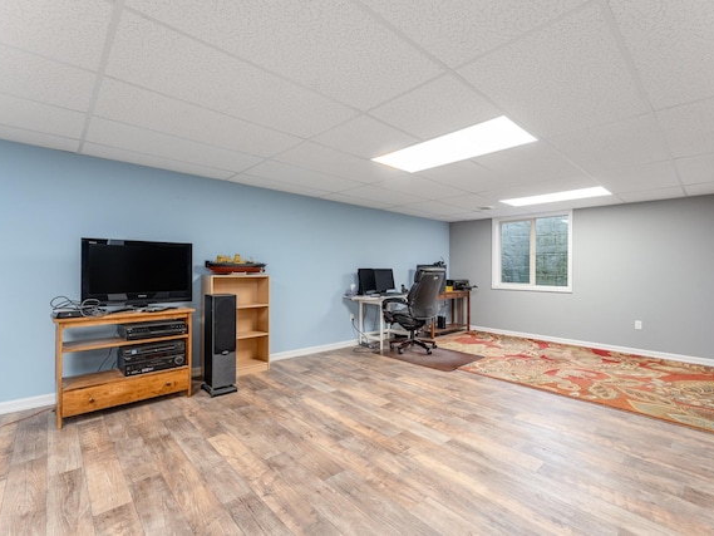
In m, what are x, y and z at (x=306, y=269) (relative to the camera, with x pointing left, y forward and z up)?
(0.68, 4.75, -0.02)

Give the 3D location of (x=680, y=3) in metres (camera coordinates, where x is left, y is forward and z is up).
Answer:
(-1.18, 1.20, 0.96)

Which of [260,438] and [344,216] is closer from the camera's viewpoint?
[260,438]

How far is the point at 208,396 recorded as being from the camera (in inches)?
129

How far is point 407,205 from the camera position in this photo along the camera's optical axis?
522 centimetres

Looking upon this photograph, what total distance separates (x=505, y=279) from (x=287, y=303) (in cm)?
410

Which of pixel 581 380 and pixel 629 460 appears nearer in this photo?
pixel 629 460

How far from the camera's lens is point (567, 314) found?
538 cm

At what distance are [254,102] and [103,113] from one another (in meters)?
1.06

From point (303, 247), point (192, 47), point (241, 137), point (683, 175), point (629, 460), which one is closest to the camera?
point (192, 47)

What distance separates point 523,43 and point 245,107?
159cm

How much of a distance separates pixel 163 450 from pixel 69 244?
2060 millimetres

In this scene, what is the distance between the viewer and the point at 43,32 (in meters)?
1.53

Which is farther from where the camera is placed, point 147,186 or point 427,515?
point 147,186

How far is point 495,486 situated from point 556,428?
39.1 inches

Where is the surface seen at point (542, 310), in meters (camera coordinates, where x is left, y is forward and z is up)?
(-3.13, 5.66, -0.72)

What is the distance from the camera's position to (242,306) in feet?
12.7

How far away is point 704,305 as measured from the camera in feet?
13.8

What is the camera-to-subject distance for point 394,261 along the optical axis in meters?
6.01

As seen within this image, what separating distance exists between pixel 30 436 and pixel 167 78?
2614 millimetres

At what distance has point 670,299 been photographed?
4.46m

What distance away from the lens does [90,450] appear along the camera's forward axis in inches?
91.2

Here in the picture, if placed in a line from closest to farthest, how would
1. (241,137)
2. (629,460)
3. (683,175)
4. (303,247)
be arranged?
1. (629,460)
2. (241,137)
3. (683,175)
4. (303,247)
